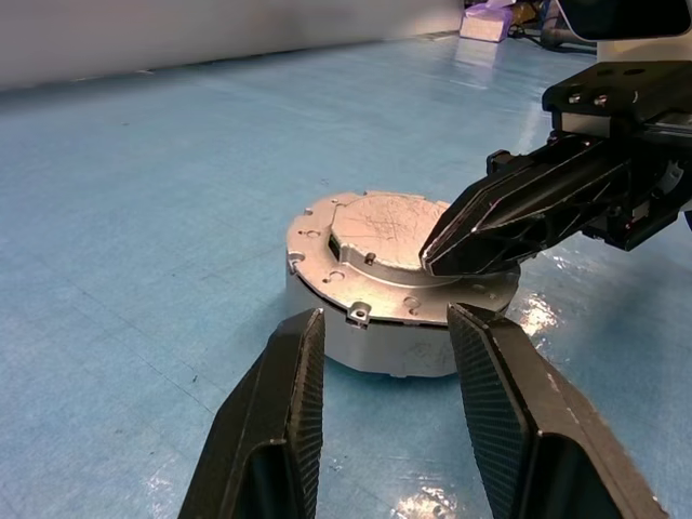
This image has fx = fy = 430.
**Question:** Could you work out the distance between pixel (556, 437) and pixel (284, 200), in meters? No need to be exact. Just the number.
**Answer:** 0.24

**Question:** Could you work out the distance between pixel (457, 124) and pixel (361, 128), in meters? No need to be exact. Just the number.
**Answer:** 0.11

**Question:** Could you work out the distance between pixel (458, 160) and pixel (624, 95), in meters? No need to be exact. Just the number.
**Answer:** 0.24

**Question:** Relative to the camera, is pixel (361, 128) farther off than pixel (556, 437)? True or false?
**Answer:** True

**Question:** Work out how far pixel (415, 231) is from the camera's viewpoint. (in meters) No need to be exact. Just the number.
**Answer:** 0.17

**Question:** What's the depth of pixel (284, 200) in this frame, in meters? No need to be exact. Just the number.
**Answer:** 0.28

